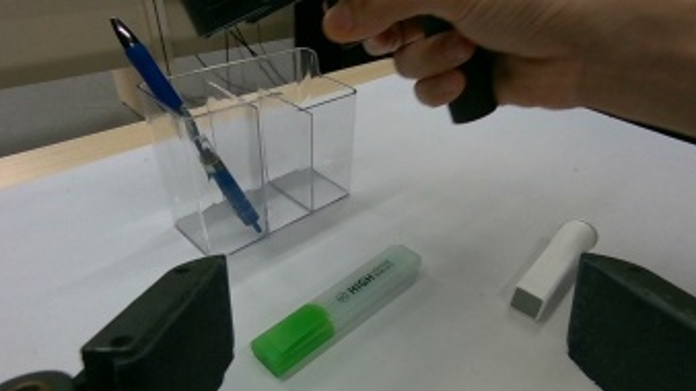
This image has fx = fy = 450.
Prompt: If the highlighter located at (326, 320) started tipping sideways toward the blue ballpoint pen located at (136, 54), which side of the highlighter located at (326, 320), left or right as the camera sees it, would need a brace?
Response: left

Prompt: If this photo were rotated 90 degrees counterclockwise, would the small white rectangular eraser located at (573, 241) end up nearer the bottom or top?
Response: top

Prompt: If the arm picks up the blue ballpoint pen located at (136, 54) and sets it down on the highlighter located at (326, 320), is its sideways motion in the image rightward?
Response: yes

